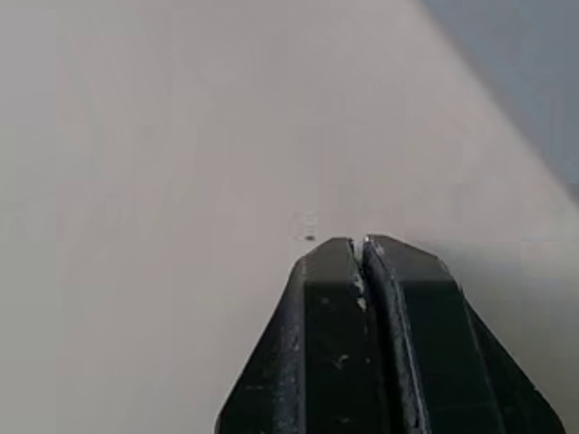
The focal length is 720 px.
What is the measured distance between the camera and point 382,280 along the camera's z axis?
7.9 centimetres

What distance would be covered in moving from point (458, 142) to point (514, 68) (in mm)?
15

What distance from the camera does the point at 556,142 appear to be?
10.3cm

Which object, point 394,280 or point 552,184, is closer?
point 394,280

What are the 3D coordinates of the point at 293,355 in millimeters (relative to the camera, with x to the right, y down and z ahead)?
(0, 13, 68)

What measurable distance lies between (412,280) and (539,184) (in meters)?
0.044

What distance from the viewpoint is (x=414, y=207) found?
109mm

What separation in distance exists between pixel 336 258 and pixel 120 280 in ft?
0.125

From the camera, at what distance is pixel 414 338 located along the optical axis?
0.068 metres

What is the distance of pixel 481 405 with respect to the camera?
0.206 feet

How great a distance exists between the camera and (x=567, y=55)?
0.297ft

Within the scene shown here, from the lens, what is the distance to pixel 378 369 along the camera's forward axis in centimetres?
6.7

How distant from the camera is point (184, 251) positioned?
10.6cm

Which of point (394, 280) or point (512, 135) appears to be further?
point (512, 135)

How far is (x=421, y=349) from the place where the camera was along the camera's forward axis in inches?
2.63

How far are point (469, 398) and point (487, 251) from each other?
0.046 meters

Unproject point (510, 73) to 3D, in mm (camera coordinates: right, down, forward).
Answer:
(33, -21, 106)

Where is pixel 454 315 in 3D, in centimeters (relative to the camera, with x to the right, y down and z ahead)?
(1.6, 1.0, 7.1)
